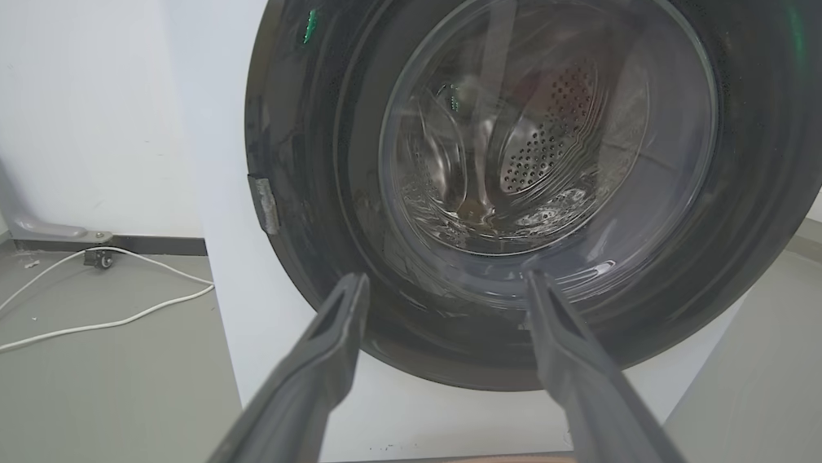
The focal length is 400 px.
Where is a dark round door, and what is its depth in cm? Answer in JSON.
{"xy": [749, 182], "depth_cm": 36.7}
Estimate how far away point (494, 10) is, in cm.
30.7
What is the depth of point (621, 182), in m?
0.442
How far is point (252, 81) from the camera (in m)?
0.281
